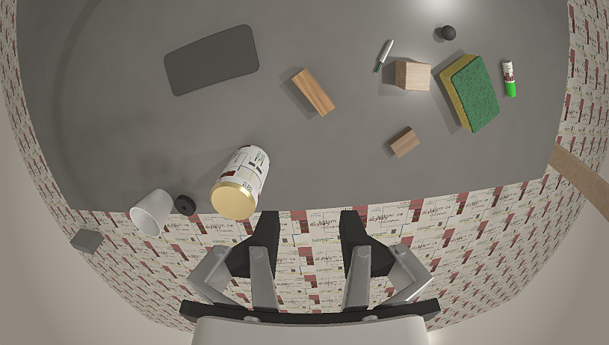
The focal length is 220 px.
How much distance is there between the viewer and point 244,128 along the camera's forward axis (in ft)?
1.15

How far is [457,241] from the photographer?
5.080ft

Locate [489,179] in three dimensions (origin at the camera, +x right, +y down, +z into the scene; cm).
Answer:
(43.5, 1.6, 38.5)

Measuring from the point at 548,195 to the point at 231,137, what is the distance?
9.638 feet

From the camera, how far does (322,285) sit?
1.86m

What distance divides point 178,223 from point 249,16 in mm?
1683

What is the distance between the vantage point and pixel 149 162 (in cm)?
39.3

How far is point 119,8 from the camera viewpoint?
0.22m

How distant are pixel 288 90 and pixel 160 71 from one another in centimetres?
23.3

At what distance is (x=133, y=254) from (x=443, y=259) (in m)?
3.33

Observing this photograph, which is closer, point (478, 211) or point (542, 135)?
point (542, 135)

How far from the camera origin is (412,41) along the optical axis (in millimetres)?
265

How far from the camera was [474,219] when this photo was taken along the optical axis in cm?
141.5

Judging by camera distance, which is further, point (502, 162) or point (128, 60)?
point (502, 162)

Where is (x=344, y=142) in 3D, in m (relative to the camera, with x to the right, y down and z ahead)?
(0.067, -0.050, 0.359)

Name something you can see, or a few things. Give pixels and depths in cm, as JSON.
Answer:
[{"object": "ball", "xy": [448, 33], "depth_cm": 23.0}, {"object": "plug", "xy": [385, 54], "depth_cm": 27.2}, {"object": "block", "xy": [313, 92], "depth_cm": 29.1}, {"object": "phone", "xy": [212, 60], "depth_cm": 28.4}, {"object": "sponge", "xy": [471, 92], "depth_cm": 25.8}, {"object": "can", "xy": [240, 183], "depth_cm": 27.0}]

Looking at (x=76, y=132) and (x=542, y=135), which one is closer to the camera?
(x=542, y=135)

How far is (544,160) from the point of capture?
346mm
